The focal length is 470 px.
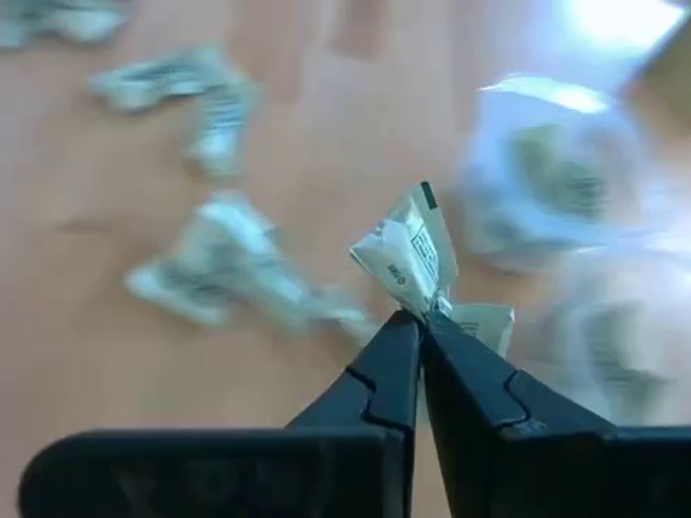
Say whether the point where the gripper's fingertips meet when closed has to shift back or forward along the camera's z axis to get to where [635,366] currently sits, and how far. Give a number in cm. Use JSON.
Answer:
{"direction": "forward", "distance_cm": 5.2}

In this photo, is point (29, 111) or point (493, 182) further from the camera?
point (29, 111)

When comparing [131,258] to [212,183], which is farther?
[212,183]

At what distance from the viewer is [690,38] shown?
31.3cm

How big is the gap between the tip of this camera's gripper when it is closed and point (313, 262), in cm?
10.2

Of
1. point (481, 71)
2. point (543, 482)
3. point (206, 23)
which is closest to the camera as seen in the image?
point (543, 482)

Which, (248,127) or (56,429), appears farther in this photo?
(248,127)

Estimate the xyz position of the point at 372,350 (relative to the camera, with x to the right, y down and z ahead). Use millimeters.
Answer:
(5, 16, 83)

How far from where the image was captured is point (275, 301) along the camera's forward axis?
18.1 centimetres

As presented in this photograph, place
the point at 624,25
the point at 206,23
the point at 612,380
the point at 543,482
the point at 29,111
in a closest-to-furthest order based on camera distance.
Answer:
1. the point at 543,482
2. the point at 612,380
3. the point at 29,111
4. the point at 206,23
5. the point at 624,25

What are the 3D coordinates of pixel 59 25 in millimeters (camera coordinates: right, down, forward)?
(-129, -106, 221)

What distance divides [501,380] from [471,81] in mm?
260

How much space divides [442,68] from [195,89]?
5.90 inches

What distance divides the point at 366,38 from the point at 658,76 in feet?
0.77

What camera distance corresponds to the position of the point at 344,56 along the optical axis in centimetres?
26.9

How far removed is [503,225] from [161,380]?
0.15 meters

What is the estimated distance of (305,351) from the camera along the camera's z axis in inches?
7.25

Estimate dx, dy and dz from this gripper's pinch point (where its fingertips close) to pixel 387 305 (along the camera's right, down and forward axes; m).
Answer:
(-0.001, 0.002, 0.095)

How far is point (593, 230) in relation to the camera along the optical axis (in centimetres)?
17.5

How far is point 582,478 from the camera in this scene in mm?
42

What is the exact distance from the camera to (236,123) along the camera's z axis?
0.719 feet

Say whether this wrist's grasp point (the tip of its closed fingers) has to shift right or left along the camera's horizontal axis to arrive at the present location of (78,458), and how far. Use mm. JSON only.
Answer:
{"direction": "left", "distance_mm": 39}

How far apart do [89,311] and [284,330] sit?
6.8 centimetres

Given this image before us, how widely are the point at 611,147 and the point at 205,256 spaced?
0.19 metres

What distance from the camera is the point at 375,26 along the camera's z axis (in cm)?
28.9

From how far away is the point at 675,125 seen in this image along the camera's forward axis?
327mm

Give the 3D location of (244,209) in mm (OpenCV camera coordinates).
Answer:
(-42, -21, 199)
